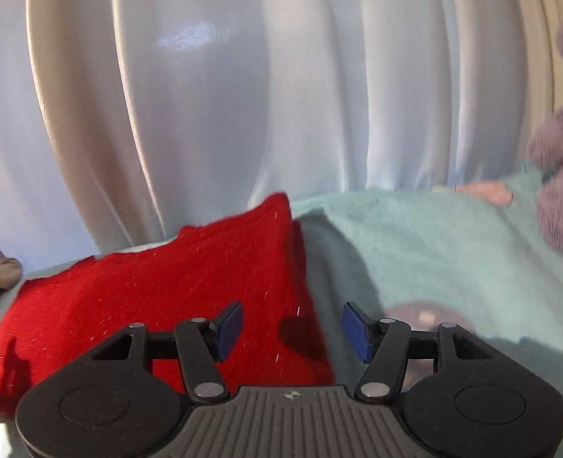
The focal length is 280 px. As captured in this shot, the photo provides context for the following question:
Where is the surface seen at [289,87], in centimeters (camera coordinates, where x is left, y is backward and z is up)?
(-0.9, -34.8, 19.5)

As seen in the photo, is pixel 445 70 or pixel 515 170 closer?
pixel 445 70

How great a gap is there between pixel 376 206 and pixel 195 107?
282mm

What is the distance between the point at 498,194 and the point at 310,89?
1.028ft

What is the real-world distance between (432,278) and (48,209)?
24.28 inches

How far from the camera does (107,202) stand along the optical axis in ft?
1.33

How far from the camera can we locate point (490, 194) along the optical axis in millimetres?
320

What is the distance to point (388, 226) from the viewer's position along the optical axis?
1.042 ft

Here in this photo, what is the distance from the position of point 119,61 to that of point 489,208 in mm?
515

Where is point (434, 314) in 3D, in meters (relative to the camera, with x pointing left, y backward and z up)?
(-0.130, -0.203, -0.072)

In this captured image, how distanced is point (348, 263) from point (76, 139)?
1.409 feet

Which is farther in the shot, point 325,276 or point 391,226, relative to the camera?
point 391,226

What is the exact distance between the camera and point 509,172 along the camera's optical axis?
41.9 cm

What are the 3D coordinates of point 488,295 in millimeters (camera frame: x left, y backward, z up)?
(-185, -195, -58)

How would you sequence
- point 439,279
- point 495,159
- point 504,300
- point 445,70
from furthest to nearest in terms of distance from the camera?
point 495,159
point 445,70
point 439,279
point 504,300

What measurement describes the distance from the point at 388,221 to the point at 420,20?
298 millimetres

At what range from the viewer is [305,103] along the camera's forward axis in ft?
1.19

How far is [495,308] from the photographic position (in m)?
0.18

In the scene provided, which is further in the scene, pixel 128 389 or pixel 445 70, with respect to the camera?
pixel 445 70

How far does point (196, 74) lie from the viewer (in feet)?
1.05

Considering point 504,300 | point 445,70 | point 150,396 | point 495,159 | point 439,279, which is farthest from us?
point 495,159

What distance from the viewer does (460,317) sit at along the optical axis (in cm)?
19.1

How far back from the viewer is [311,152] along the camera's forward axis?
1.335ft
